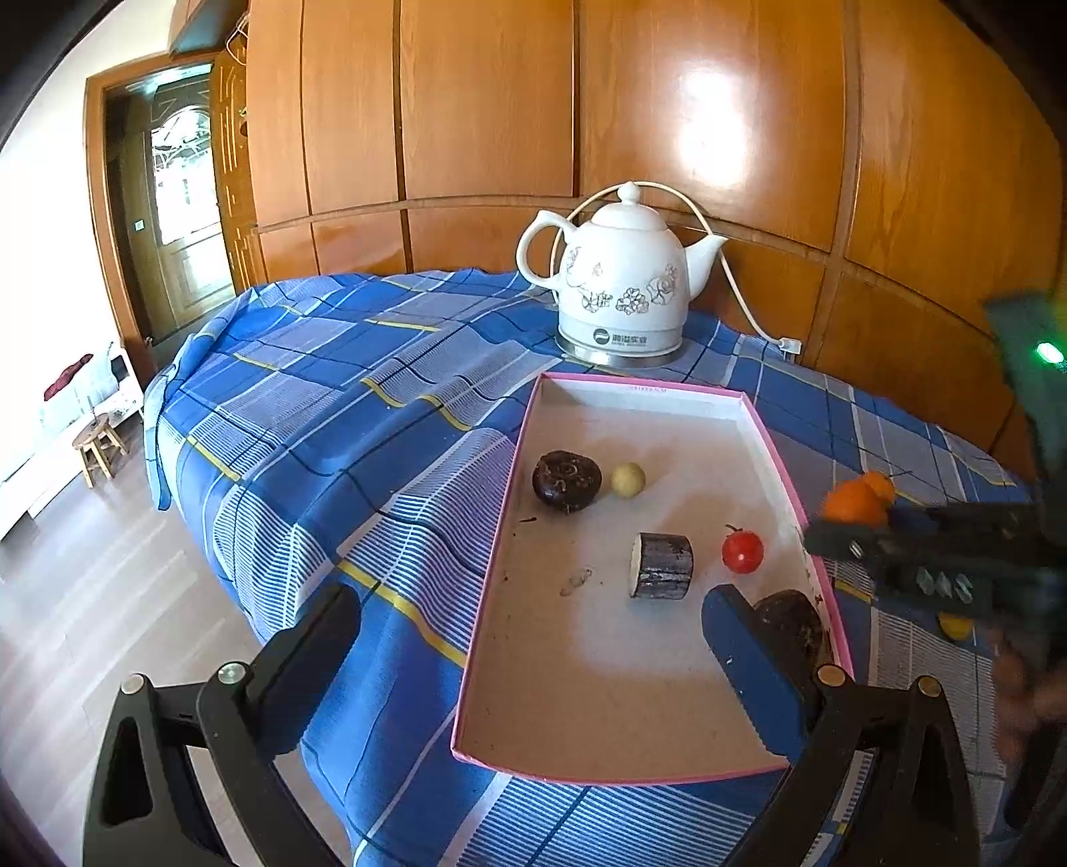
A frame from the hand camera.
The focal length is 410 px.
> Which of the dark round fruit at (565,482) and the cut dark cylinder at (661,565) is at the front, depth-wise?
cut dark cylinder
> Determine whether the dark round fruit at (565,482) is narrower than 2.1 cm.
No.
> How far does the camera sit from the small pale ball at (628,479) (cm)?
26.2
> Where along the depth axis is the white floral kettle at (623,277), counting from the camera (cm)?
37.0
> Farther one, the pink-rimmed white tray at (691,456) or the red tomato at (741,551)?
pink-rimmed white tray
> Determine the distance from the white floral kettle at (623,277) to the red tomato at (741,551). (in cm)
28.6
